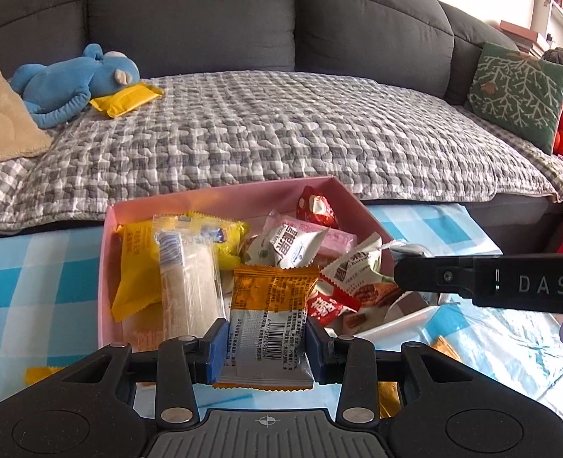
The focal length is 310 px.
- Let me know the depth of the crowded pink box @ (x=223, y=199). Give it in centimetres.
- 31.8 centimetres
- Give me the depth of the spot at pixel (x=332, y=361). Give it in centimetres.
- 9.7 centimetres
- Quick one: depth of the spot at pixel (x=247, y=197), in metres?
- 0.327 metres
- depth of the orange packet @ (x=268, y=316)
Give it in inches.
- 5.6 inches
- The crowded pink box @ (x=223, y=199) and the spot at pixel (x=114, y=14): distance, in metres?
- 0.681 metres
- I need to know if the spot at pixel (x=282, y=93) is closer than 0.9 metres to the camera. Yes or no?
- yes
